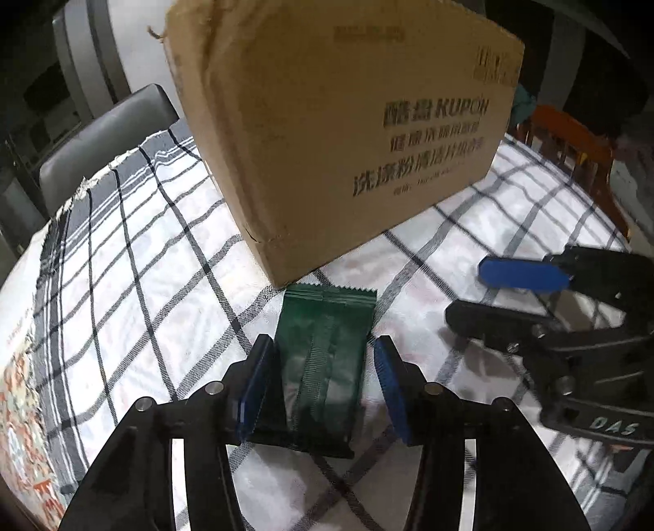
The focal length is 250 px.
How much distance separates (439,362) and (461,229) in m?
0.106

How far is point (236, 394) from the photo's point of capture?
0.076 meters

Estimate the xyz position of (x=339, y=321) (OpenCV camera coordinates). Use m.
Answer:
(0.008, 0.022, 0.128)

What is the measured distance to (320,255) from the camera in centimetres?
14.3

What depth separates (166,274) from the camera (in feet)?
0.537

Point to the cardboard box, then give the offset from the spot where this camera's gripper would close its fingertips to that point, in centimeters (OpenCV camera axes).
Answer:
(348, 135), offset (1.0, -9.1, -4.2)

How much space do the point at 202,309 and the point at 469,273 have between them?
17.8 cm

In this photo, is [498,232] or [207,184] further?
[207,184]

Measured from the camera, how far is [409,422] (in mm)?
67

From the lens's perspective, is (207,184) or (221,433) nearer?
(221,433)

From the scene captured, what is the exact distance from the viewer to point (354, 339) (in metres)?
0.123

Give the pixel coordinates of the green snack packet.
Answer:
(323, 364)

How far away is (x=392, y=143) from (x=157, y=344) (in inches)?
7.11

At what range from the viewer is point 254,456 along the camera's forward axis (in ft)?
0.329

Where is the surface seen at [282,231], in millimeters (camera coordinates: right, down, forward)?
(-19, -21, 110)

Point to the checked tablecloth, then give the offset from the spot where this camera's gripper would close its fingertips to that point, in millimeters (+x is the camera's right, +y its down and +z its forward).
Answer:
(143, 245), offset (-163, -64, 53)

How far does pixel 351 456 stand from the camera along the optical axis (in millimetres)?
98

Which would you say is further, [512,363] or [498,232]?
[498,232]

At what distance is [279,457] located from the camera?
10.0 centimetres
